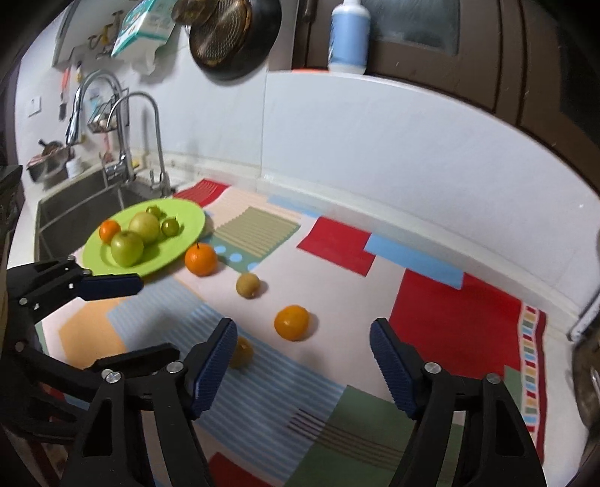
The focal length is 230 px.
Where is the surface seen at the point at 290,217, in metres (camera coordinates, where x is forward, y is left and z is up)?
(0.374, 0.021, 0.066)

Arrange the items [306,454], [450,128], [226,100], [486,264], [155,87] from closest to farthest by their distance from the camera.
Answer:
1. [306,454]
2. [450,128]
3. [486,264]
4. [226,100]
5. [155,87]

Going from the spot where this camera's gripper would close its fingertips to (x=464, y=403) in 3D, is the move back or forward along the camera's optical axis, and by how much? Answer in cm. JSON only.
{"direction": "back", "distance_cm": 7.3}

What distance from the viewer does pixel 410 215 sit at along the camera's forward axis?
1.052 feet

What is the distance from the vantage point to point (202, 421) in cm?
13.7

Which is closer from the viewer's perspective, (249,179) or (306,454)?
(306,454)

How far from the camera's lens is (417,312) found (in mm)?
247

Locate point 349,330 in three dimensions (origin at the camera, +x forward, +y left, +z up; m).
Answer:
(0.226, -0.047, -0.075)

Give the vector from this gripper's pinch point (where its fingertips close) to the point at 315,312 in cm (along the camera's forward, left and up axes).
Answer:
(11.3, -1.2, -2.2)

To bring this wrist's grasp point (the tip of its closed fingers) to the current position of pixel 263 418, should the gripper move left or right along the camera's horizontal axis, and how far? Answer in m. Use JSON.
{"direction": "left", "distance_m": 0.033}

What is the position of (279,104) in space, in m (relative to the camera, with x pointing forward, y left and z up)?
(0.323, 0.040, 0.256)

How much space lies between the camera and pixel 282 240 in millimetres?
334

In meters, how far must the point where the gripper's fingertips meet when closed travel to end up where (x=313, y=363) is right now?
0.088

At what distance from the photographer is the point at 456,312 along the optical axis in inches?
9.58

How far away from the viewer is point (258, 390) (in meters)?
0.168

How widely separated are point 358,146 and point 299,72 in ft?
0.513

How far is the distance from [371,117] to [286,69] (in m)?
0.200

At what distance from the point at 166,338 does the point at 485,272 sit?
1.406ft

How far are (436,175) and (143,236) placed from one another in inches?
16.44

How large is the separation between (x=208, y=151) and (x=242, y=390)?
19.18 inches

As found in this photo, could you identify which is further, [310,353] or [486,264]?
[486,264]

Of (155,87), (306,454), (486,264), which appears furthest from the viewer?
(155,87)

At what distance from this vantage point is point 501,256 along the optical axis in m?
0.263

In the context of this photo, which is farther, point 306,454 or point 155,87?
point 155,87

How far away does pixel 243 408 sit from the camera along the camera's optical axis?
153 mm

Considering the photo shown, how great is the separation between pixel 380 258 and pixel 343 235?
2.59 inches

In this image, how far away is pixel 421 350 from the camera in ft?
0.681
